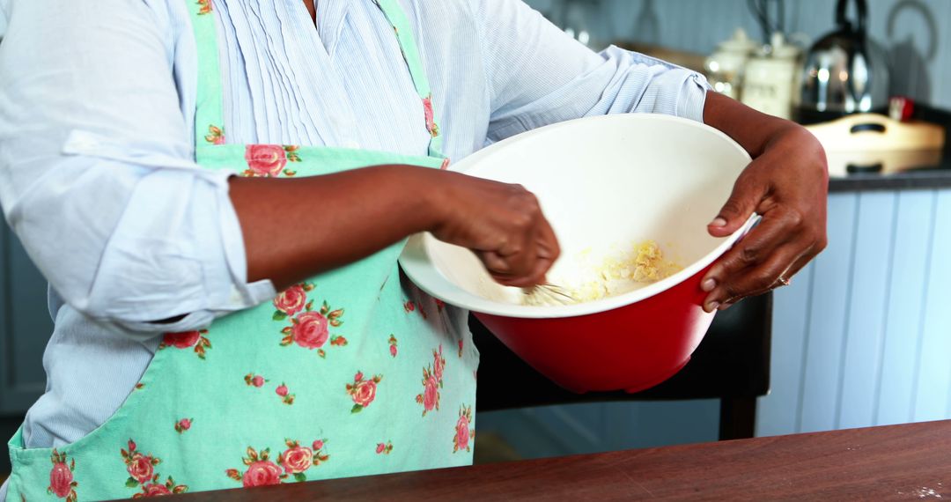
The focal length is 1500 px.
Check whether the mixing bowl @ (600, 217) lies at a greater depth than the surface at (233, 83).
Yes.
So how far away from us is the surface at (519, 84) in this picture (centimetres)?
The camera is 131.6 cm from the surface at (519, 84).
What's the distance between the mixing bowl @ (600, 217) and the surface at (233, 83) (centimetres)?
About 37.0 cm apart.
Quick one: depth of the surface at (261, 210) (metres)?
Close to 0.955 m.
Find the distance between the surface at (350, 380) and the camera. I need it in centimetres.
That's 109.4 cm.
